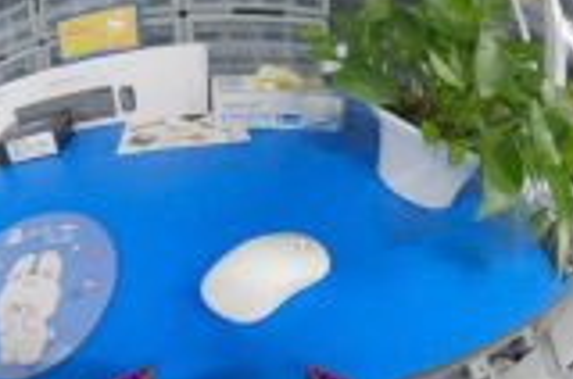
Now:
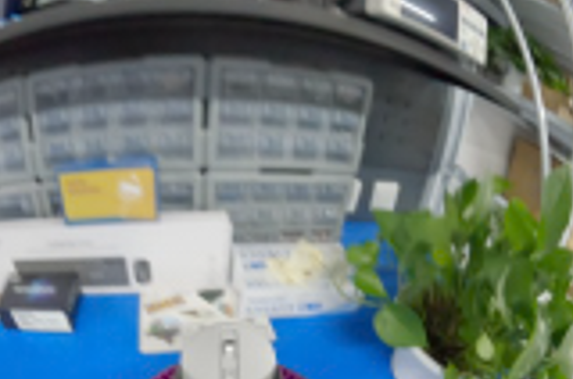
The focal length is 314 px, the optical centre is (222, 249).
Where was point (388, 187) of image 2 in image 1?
hidden
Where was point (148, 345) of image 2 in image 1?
[126, 149]
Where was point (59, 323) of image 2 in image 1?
[47, 146]
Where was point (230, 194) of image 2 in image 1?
[208, 32]
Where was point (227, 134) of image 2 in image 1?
out of view
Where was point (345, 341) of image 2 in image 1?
[325, 149]
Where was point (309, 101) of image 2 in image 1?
out of view
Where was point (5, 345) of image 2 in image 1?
out of view
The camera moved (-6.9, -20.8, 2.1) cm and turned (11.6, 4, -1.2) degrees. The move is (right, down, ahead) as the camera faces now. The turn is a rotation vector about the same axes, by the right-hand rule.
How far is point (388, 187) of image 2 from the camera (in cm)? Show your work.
In image 1: hidden, so can't triangulate
Depth ≈ 74.6 cm
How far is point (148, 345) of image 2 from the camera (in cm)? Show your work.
In image 1: (126, 149)
Lens distortion: too large to triangulate
Depth ≈ 44.6 cm
